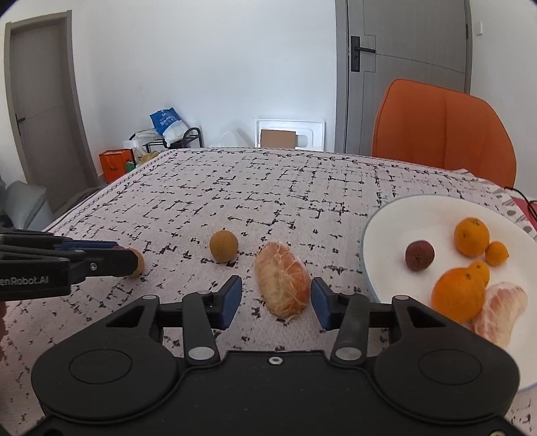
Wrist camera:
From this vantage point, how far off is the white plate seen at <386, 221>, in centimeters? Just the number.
19.7
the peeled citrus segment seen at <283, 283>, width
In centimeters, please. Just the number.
3.8
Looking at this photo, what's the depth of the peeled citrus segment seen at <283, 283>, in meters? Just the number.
0.172
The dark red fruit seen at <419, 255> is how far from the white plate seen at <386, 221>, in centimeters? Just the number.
4.1
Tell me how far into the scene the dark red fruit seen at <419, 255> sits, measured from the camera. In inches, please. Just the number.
6.9
